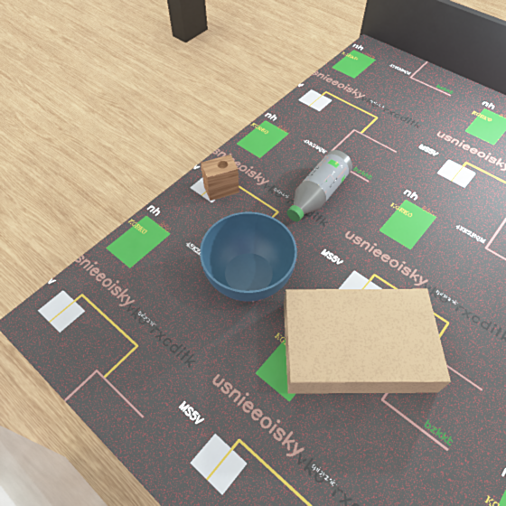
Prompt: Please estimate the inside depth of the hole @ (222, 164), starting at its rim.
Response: roughly 9 mm

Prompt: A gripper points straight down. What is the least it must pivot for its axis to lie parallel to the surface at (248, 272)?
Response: roughly 90 degrees

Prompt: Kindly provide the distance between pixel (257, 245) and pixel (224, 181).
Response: roughly 150 mm

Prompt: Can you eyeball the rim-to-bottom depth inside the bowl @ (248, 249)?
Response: roughly 76 mm

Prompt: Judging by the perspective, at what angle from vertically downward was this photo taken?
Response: roughly 33 degrees

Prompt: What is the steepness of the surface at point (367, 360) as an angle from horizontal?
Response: roughly 0 degrees

